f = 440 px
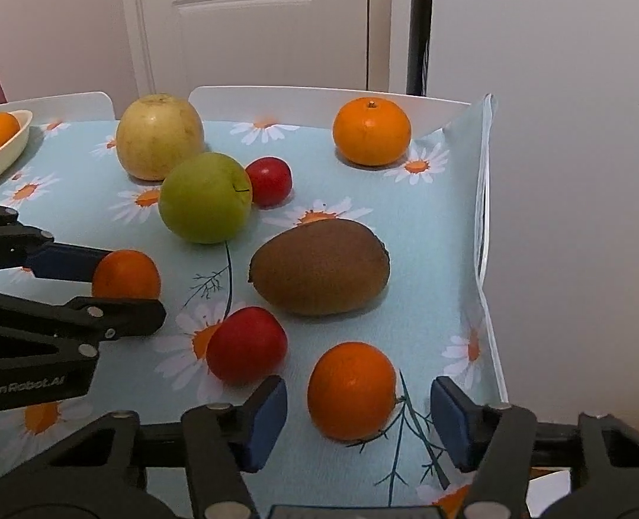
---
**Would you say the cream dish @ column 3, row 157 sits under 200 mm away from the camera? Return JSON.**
{"answer": false}

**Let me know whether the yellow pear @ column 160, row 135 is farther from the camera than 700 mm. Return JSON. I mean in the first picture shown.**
{"answer": false}

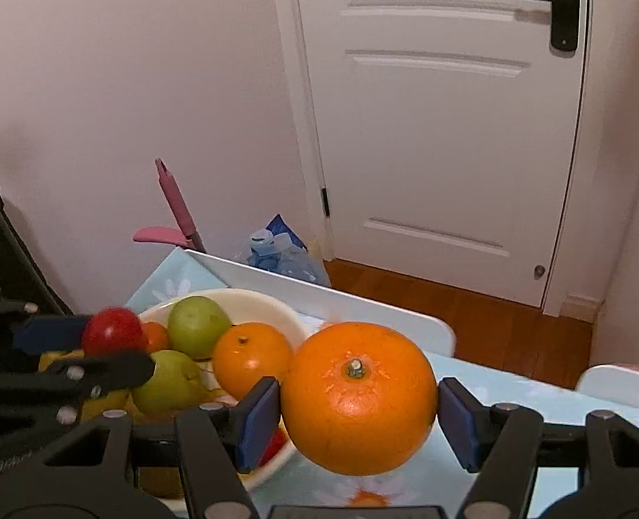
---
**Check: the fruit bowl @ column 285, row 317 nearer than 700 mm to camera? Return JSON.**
{"answer": true}

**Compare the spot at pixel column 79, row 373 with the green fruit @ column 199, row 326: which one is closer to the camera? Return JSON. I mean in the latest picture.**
{"answer": "spot at pixel column 79, row 373"}

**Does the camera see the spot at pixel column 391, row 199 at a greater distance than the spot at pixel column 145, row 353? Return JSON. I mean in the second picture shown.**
{"answer": true}

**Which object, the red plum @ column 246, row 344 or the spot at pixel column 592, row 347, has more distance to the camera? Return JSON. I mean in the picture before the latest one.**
{"answer": "spot at pixel column 592, row 347"}

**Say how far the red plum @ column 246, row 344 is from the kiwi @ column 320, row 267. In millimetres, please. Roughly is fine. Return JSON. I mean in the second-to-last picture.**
{"answer_mm": 48}

